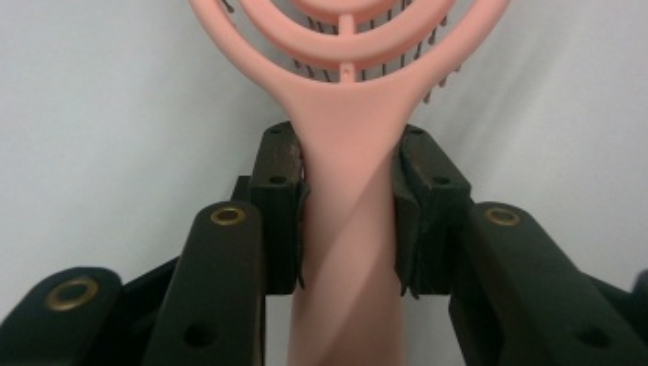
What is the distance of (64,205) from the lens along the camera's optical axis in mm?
122

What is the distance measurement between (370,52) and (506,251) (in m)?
0.044

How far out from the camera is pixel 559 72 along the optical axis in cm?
11.8

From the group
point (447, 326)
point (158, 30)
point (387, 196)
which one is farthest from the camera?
point (158, 30)

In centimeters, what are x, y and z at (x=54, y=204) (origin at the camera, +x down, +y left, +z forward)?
(0.7, 8.5, 12.3)

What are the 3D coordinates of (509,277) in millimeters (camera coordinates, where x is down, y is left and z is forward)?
(13, -26, 57)

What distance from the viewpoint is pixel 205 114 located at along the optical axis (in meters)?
0.124

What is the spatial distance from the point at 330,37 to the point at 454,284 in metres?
0.053

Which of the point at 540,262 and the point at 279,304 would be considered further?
the point at 279,304

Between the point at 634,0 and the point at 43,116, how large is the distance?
0.190m

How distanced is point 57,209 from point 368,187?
102 mm

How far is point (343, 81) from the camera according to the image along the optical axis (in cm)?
8.1

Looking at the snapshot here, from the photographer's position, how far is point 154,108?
125 millimetres

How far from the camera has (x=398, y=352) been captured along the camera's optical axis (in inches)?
3.20

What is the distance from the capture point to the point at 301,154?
0.275ft

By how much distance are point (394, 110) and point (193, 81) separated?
0.248 feet

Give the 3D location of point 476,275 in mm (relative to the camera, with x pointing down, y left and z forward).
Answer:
(15, -25, 67)

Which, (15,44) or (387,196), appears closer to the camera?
(387,196)

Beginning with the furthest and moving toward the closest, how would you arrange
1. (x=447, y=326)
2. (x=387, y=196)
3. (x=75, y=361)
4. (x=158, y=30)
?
(x=158, y=30) → (x=447, y=326) → (x=387, y=196) → (x=75, y=361)

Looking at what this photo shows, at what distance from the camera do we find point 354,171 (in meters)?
0.080

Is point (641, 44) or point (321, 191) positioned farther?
point (641, 44)

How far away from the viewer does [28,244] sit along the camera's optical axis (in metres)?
0.121

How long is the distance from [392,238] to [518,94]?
0.069 m
